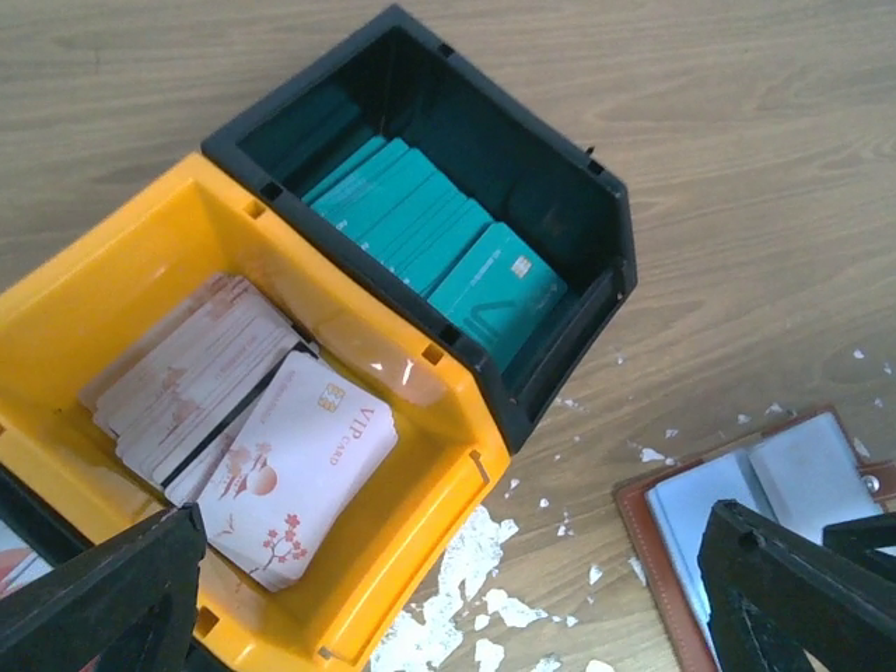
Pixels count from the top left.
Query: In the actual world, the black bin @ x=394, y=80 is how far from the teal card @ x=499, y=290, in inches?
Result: About 4.7 inches apart.
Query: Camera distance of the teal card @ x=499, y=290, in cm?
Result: Maybe 29.5 centimetres.
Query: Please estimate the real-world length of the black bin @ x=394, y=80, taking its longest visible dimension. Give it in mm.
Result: Maybe 181 millimetres.
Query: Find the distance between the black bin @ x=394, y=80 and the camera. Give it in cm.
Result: Approximately 27.9 centimetres.
